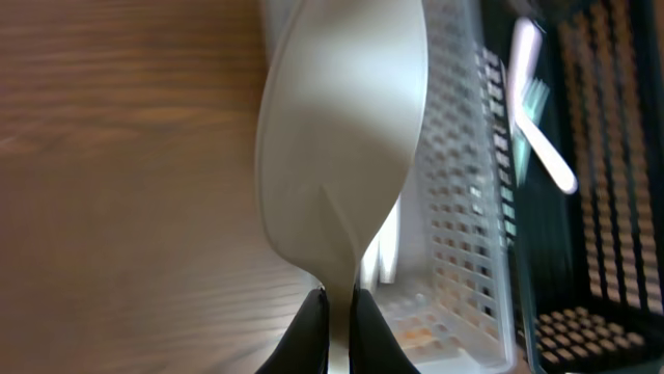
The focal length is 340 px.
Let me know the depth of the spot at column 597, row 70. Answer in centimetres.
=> 26.1 centimetres.
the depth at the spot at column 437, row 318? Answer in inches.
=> 11.0 inches.
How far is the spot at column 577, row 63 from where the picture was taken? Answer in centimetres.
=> 27.4 centimetres.
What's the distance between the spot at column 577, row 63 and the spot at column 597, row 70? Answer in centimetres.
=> 1.7 centimetres.
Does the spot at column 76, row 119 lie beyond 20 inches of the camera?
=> No.
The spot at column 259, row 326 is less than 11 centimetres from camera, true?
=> No.
